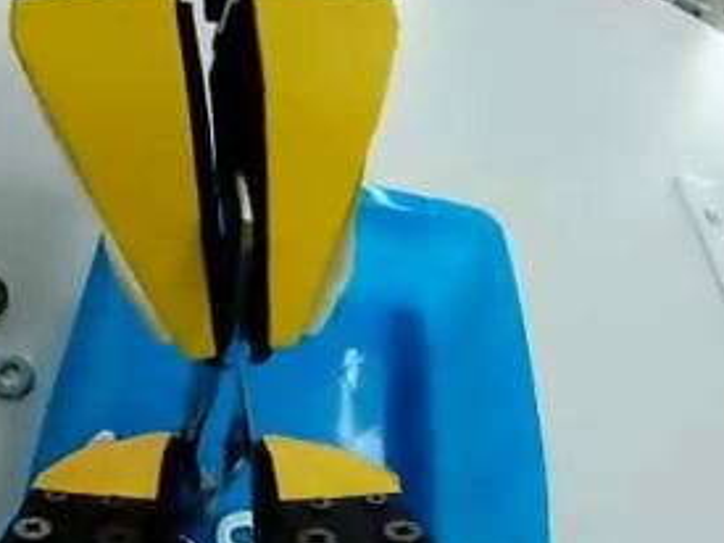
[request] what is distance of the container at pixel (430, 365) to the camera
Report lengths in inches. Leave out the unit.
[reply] 7.8
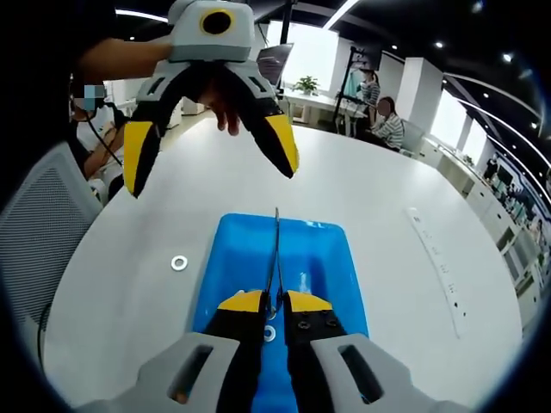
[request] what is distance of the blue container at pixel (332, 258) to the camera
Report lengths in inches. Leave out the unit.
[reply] 6.9
